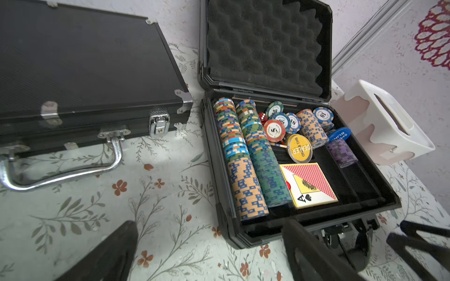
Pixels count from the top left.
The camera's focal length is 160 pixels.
Along the approach axis only, how far from the fingertips to the slim black case at [89, 72]? Use millimeters.
139 mm
Should the end effector go left or right so it's aligned with the slim black case at [89, 72]?
left
